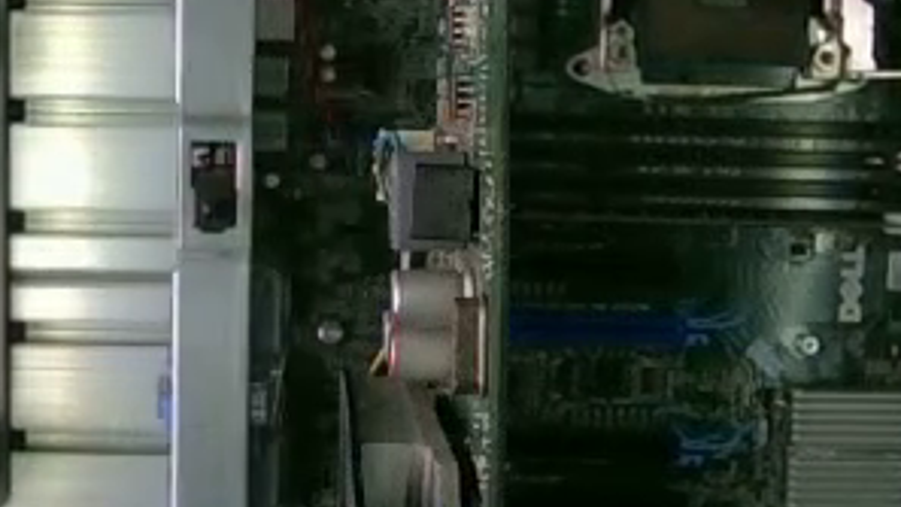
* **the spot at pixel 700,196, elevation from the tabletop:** 1.8 cm
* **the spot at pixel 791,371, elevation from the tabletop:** 1.6 cm
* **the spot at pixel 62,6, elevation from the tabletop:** 0.0 cm
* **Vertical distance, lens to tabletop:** 42.6 cm
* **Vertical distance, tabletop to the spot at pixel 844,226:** 1.8 cm
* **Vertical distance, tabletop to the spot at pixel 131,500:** 0.0 cm
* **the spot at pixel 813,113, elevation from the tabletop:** 1.7 cm
